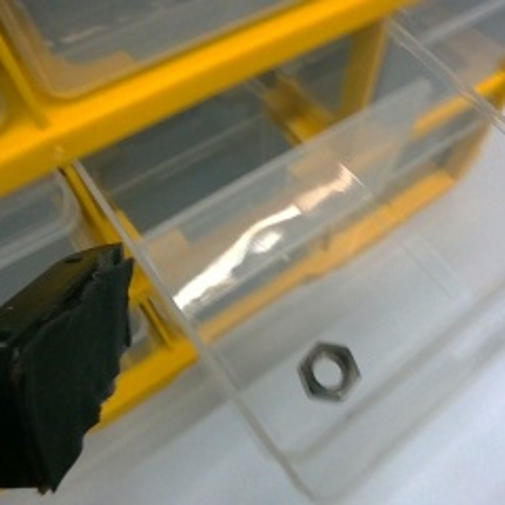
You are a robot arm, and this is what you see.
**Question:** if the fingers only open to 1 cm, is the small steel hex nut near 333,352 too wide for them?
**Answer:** Yep

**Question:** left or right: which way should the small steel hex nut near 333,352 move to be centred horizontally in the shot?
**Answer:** Left

